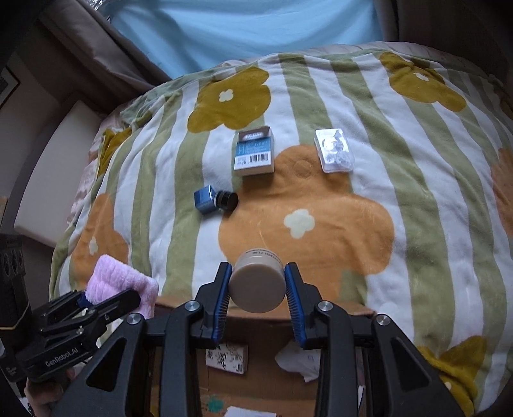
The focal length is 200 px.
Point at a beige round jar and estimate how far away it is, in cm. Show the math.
Position in the image: (257, 282)
Endpoints: (229, 280), (285, 280)
Size in pixels = 285 - 229 = 56 px
Physical size ≈ 3.1 cm
Distance = focal length · physical size / size in pixels = 200 · 3.1 / 56 = 11.1 cm
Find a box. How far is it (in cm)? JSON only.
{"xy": [273, 378], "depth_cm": 21.3}
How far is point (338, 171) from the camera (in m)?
0.289
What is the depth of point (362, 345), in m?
0.062
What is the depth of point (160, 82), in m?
0.729
